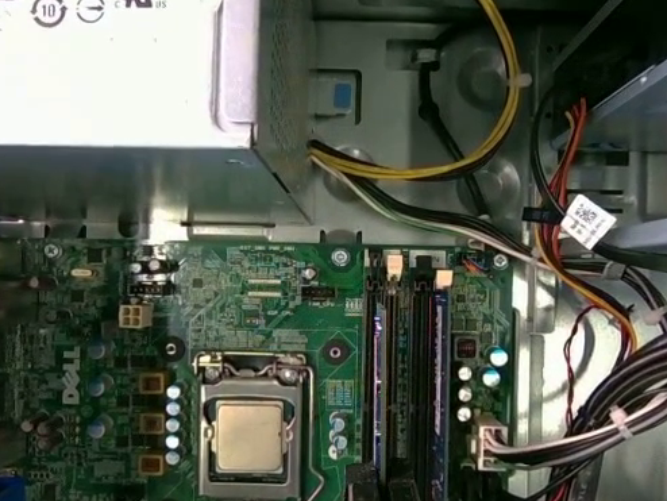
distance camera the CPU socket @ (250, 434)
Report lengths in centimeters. 23.4 centimeters
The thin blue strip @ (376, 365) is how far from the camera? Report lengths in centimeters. 23.3 centimeters
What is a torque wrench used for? Tightening bolts to a set tightness
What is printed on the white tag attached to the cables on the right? The white tag has a square black-and-white code printed on it, with some small text beside it.
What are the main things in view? There is a green circuit board with a processor and memory sticks, a metal power supply box, and bundles of coloured cables inside a metal case.
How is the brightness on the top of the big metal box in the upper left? It is very bright and looks washed out to nearly plain white.
